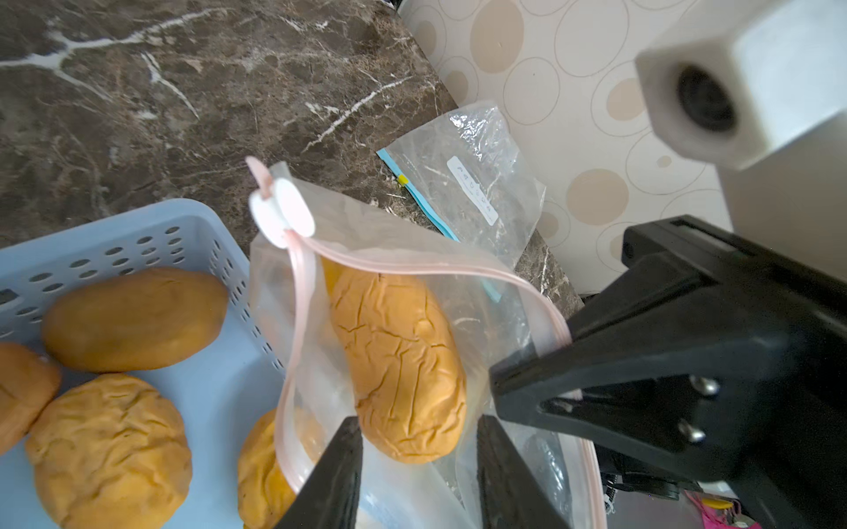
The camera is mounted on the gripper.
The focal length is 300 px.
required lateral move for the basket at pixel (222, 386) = Left.
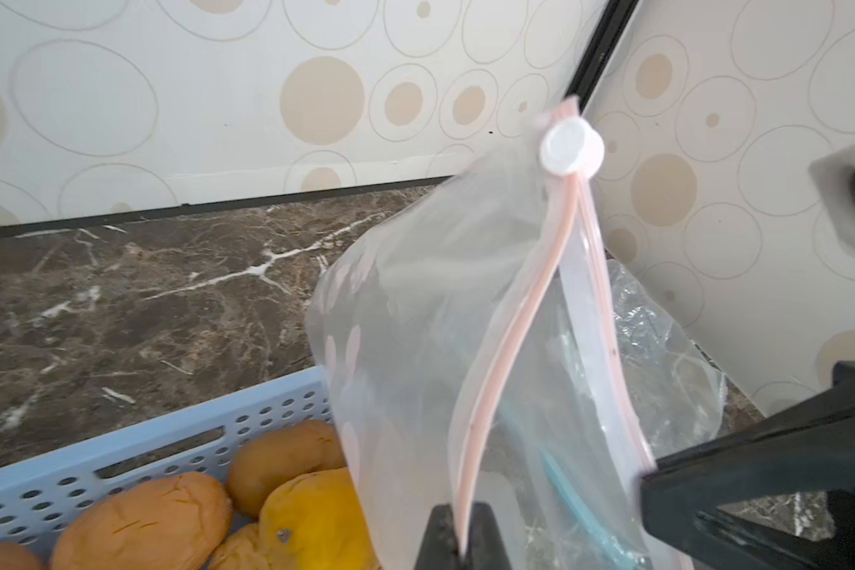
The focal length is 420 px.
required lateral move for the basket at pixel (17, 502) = Left.
